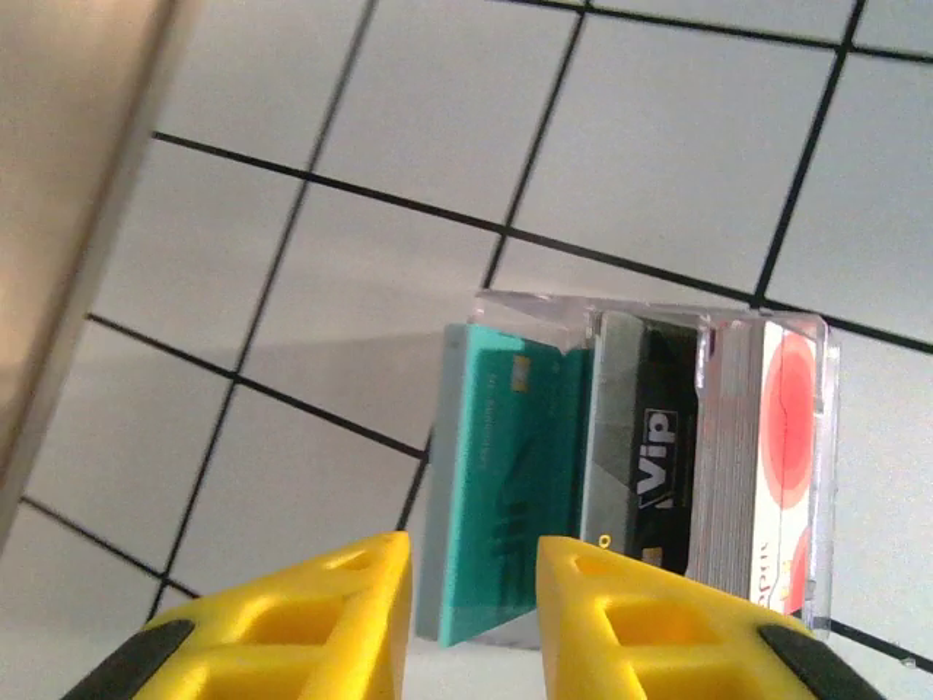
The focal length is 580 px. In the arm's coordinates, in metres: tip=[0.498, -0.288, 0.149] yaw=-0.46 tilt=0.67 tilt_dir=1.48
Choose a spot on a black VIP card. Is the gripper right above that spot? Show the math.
Black VIP card: at (649, 452)
Spot straight below the gripper: (546, 508)
Error right in the image ~ 0.030 m
Error up in the image ~ 0.017 m
Image right, in the arm's axes = (cos(yaw), sin(yaw)) = (cos(-0.46), sin(-0.46)) = (0.896, -0.444)
Image up, in the arm's axes = (-sin(yaw), cos(yaw)) = (0.444, 0.896)
Move = error right * image right + error up * image up = 0.030 * (0.896, -0.444) + 0.017 * (0.444, 0.896) = (0.034, 0.002) m
New position = tip + move = (0.498, -0.288) + (0.034, 0.002) = (0.532, -0.286) m
Distance to move = sqrt(0.034**2 + 0.002**2) = 0.034 m
Lined up (within 0.02 m)? 0.034 >= 0.02, so no
